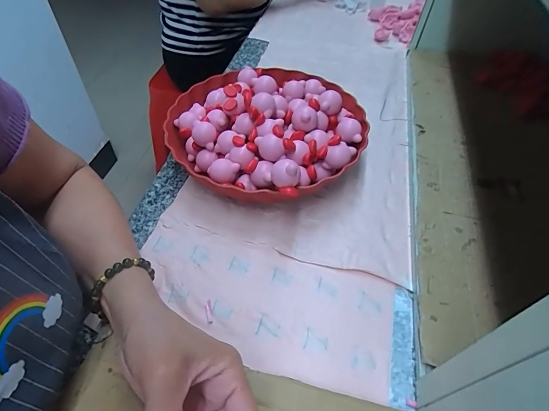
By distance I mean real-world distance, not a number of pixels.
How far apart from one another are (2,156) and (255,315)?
24.1cm

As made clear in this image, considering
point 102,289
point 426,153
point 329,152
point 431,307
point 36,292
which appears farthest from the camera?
point 426,153

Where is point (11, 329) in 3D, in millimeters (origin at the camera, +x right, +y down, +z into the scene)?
(-161, 76, 191)

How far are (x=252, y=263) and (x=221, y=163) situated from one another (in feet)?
0.370

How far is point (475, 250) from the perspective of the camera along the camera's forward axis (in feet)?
1.170

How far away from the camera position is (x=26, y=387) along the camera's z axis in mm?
199

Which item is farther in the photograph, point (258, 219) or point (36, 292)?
point (258, 219)

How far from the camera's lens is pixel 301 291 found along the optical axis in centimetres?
32.6

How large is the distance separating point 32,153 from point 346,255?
1.045 ft

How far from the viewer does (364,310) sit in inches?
12.47

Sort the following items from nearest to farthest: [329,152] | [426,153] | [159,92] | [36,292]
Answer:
[36,292] → [329,152] → [426,153] → [159,92]

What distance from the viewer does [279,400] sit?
0.258 metres

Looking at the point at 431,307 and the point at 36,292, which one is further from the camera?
the point at 431,307

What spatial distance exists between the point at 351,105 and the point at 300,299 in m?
0.268

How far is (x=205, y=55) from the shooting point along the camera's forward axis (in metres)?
0.857

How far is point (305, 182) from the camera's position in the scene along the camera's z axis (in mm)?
358

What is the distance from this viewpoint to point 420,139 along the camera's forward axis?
47.2 centimetres

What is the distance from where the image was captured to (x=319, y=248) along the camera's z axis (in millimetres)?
357

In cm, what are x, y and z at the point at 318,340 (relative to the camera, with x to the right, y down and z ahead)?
(3.7, 11.7, 29.6)

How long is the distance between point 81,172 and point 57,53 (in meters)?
0.999

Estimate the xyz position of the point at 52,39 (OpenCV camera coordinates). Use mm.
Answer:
(-716, -536, 1014)

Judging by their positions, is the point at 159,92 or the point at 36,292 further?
the point at 159,92

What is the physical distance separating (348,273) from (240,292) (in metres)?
0.108
